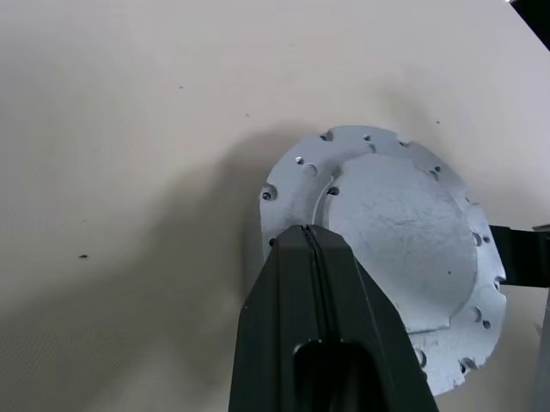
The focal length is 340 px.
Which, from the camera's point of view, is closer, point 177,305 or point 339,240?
point 339,240

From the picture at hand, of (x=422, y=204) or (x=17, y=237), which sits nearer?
(x=17, y=237)

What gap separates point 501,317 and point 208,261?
0.103 m

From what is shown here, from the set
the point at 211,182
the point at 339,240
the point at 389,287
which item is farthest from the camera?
the point at 211,182

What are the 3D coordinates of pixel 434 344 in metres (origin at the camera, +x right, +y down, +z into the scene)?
(0.050, 0.042, 0.104)

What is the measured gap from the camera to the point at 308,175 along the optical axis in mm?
114

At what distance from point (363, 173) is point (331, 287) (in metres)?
0.063

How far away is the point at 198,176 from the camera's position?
13.1 cm

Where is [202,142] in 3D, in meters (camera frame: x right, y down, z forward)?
(-0.029, -0.027, 0.138)

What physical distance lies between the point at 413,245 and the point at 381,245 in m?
0.012

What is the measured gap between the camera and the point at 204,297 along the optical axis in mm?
115

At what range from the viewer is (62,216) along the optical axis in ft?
0.337

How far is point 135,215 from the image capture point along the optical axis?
0.373ft

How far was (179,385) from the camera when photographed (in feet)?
0.330

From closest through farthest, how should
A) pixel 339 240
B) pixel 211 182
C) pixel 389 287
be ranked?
1. pixel 339 240
2. pixel 389 287
3. pixel 211 182

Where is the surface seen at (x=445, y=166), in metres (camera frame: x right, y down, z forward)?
(0.070, -0.017, 0.137)

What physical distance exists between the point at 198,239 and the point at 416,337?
7.8 cm

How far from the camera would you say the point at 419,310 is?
10.6 cm

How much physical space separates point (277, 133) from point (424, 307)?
9.6 centimetres

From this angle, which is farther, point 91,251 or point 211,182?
point 211,182

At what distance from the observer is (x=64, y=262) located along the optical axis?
0.324ft

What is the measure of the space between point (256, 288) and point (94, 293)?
58mm

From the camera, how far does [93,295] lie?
99mm
